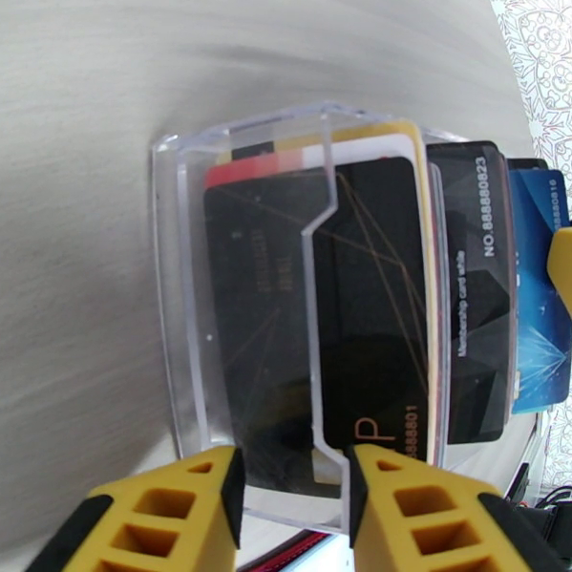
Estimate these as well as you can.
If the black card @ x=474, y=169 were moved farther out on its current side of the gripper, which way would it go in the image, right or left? right
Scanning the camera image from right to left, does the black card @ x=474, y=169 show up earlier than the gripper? yes
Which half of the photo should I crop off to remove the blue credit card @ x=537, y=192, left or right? right
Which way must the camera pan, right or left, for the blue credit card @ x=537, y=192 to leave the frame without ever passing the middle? left
